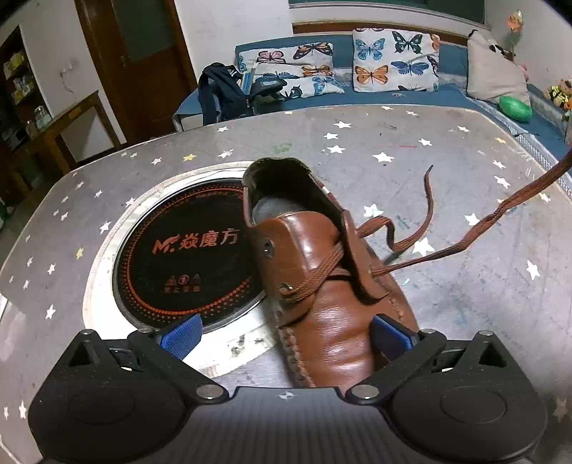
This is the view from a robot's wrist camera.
I'm trying to figure out if the star-printed tabletop seen at [447, 314] or the blue bed seen at [464, 96] is closer to the camera. Which? Reply in plain English.
Answer:
The nearer to the camera, of the star-printed tabletop seen at [447, 314] and the blue bed seen at [464, 96], is the star-printed tabletop.
How far away does the brown leather shoe seen at [332, 321] sit from the point where this was shot in cm? Reply in plain English.
Answer:
The camera sees the brown leather shoe seen at [332, 321] at a depth of 14.9 cm.
How far apart are the surface at [469, 117] and the round induction hob seen at [186, 256] in real space, point to point in cm? Reply in plain English.
Answer:
The round induction hob seen at [186, 256] lies at a distance from the surface at [469, 117] of about 60.9 cm.
From this vantage point, how far off is the round induction hob seen at [186, 256] in cm? Reply in plain English.
Answer:
The round induction hob seen at [186, 256] sits 28.4 cm from the camera.
Checking: how far is the surface at [390, 79] from my camera right now in cm? Reply in plain English.
Answer:
Measured from the camera, the surface at [390, 79] is 130.4 cm away.
In terms of depth, which comes first from the camera: the surface at [267, 36] or the surface at [469, 117]? Reply in plain English.
Answer:
Looking at the surface at [267, 36] and the surface at [469, 117], the camera sits closer to the surface at [469, 117].
How far off is the surface at [391, 54] from whoever took this picture in cm? Reply in plain English.
Answer:
Measured from the camera, the surface at [391, 54] is 123.9 cm away.
